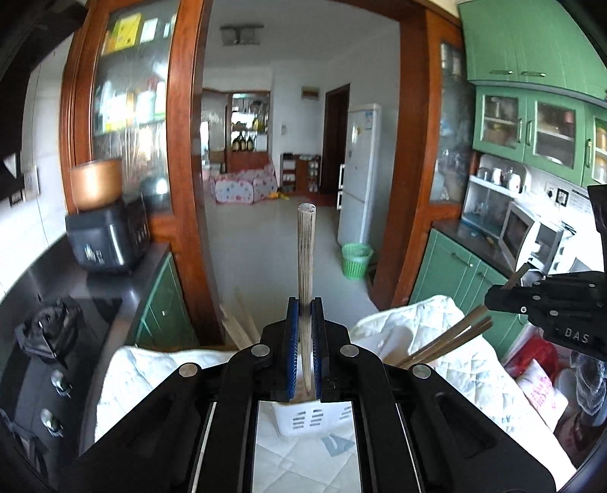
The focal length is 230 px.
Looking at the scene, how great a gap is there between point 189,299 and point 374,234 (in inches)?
64.06

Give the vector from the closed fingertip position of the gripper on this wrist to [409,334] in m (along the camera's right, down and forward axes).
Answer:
(0.142, 0.087, 0.152)

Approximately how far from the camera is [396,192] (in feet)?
4.376

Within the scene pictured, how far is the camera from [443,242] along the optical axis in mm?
1141

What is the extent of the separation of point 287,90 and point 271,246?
3087 millimetres

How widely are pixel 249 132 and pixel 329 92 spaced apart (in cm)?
179.8

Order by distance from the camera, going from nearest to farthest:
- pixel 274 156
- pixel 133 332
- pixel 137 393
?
pixel 137 393
pixel 133 332
pixel 274 156

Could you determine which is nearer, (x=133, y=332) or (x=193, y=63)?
(x=133, y=332)

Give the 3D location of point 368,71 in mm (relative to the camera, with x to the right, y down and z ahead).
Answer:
(799, -2229, 2314)

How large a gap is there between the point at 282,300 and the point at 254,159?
11.339ft

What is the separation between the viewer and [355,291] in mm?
1877

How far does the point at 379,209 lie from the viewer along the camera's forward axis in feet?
6.432

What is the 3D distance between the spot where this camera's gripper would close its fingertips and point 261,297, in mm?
1706

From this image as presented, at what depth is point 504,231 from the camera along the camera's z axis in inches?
34.14

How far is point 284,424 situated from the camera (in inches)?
8.66

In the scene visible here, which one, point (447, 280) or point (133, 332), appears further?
point (447, 280)

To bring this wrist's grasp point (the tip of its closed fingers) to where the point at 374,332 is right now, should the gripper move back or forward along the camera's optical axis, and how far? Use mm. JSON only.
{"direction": "forward", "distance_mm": 314}

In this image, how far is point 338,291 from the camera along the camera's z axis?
1.870 metres

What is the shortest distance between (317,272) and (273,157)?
2.829 metres

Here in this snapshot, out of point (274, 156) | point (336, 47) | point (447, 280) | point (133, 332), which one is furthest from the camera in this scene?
point (274, 156)

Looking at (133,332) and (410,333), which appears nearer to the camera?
(410,333)

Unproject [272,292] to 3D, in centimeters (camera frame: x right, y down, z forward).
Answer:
(-26.3, 37.7, 181.8)

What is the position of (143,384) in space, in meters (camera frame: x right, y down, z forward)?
(-0.289, 0.248, 0.286)

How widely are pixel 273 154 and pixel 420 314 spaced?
414.4 centimetres

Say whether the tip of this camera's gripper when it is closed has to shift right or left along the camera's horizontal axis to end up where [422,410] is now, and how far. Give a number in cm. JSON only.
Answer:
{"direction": "right", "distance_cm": 3.5}

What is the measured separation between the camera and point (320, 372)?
7.1 cm

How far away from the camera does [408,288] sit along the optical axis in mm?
1423
